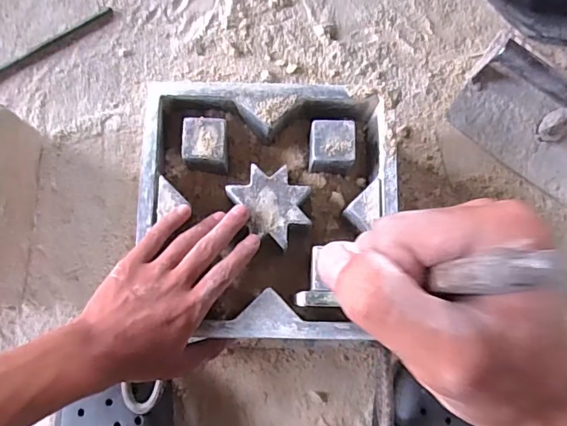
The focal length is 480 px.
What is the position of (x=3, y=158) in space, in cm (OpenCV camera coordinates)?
(-28.3, -5.5, 47.4)

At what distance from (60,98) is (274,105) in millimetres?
294

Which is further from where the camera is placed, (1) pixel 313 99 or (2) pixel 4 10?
(2) pixel 4 10

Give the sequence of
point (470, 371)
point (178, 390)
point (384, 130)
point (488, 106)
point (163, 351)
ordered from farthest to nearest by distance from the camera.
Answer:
1. point (488, 106)
2. point (178, 390)
3. point (384, 130)
4. point (163, 351)
5. point (470, 371)

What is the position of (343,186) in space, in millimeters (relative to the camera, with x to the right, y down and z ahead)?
(58, -26, 475)

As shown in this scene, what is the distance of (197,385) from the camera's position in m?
0.511

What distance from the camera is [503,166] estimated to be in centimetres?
57.5

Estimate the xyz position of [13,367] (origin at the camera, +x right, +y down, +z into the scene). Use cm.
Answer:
(-16.8, 9.6, 29.2)

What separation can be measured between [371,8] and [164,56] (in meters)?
0.264

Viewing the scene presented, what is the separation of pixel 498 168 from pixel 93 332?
0.475 m

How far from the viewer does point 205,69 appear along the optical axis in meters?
0.586

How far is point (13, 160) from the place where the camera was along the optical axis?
495 millimetres

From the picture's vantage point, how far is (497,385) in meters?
0.155

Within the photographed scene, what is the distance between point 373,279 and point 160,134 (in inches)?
12.82

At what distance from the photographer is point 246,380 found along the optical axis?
52.1cm

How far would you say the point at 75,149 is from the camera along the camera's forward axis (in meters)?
0.558

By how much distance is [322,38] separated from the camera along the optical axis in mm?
594

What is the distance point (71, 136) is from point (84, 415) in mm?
310

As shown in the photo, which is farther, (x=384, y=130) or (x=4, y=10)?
(x=4, y=10)

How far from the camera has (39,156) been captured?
546 mm

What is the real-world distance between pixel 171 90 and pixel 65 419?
32.7cm

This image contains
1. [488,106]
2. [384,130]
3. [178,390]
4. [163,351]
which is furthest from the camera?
[488,106]

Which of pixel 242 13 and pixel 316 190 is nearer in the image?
pixel 316 190
